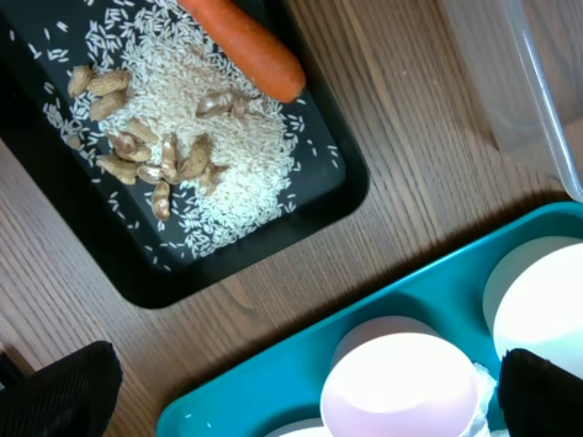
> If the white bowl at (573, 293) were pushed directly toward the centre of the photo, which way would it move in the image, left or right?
Left.
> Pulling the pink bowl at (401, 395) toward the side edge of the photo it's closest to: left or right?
Right.
